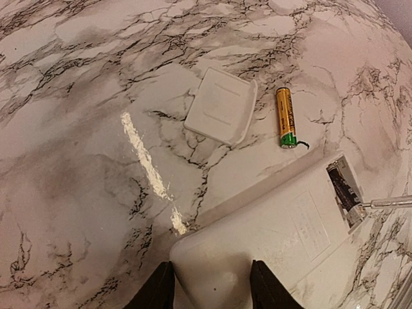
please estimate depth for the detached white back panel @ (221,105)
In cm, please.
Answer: From the lens, the detached white back panel @ (221,105) is about 13 cm away.
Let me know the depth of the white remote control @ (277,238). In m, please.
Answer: The white remote control @ (277,238) has a depth from the camera of 0.10 m.
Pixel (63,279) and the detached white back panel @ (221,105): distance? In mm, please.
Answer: From pixel (63,279) to the detached white back panel @ (221,105) it is 138 mm.
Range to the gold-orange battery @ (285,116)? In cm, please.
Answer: The camera is separated from the gold-orange battery @ (285,116) by 13 cm.
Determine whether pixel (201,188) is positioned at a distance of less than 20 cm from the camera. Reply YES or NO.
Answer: YES
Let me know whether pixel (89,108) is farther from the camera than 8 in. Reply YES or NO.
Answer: NO
